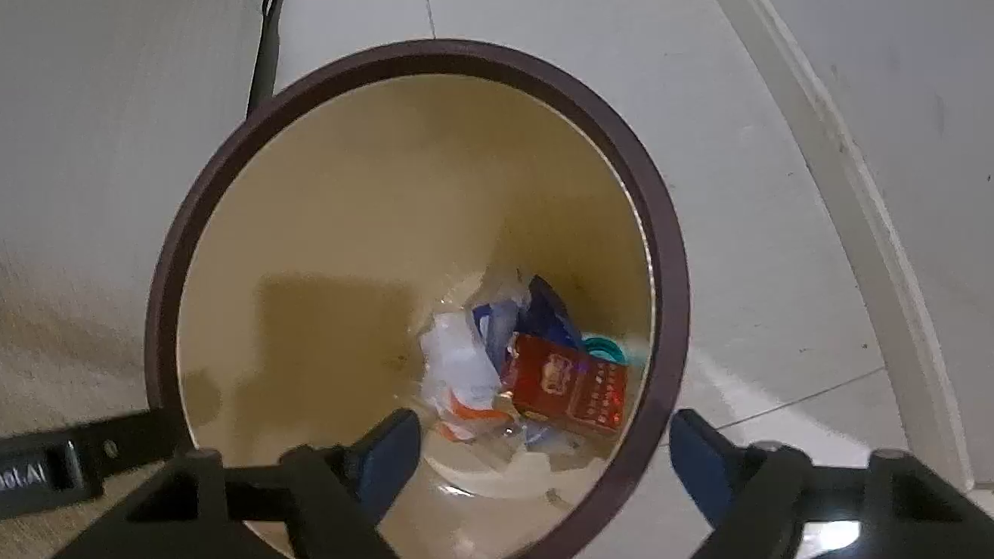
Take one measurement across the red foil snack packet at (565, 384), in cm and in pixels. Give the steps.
Actual size ~ 5.3 cm
Opposite edges: (554, 424), (576, 350)
Size in pixels = sqrt((576 - 554)**2 + (424 - 350)**2) = 77 px
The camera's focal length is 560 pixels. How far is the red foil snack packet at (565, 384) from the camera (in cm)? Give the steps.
Distance = focal length * actual size / size in pixels = 560 * 5.3 / 77 = 38.5 cm
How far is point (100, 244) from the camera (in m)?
0.317
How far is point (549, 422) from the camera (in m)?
0.375
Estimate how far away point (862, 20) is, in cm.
31.2
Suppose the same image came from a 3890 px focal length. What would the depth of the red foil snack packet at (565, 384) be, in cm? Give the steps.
Distance = focal length * actual size / size in pixels = 3890 * 5.3 / 77 = 267.8 cm
